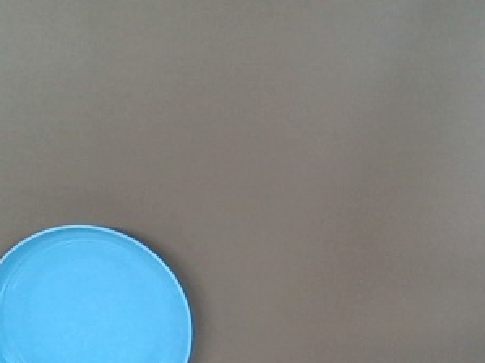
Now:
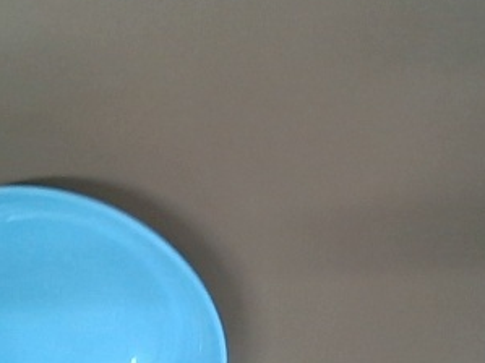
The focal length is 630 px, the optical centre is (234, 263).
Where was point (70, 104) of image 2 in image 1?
[117, 188]
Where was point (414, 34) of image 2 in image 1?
[296, 161]
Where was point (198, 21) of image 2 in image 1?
[189, 149]
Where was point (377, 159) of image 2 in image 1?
[279, 225]
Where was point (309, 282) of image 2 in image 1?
[242, 298]
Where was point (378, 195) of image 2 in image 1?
[280, 245]
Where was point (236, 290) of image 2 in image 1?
[199, 303]
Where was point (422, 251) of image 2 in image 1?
[306, 280]
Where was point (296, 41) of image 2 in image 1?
[237, 161]
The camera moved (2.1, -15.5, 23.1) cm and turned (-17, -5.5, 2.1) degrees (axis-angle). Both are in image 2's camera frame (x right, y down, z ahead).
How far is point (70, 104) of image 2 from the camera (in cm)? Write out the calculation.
Match in image 1: (117, 188)
Lens distortion: small
With the camera's turn undone = (117, 188) rotated by (17, 5.5, -2.1) degrees = (166, -9)
Shift in y = -9 - 104 = -113 px
Pixels from centre = -9 - 263 = -272 px
Depth = (focal length * move down - pixels from centre * move ahead) / shift = (630 * (-15.5) - (-272) * 23.1) / (-113) = (-9765 - (-6283.2)) / (-113) = -3481.8 / (-113) = 30.8 cm
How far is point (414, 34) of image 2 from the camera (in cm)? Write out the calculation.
Match in image 1: (296, 161)
Lens distortion: small
With the camera's turn undone = (296, 161) rotated by (17, 5.5, -2.1) degrees = (360, -54)
Shift in y = -54 - 34 = -88 px
Pixels from centre = -54 - 263 = -317 px
Depth = (focal length * move down - pixels from centre * move ahead) / shift = (630 * (-15.5) - (-317) * 23.1) / (-88) = (-9765 - (-7322.7)) / (-88) = -2442.3 / (-88) = 27.8 cm
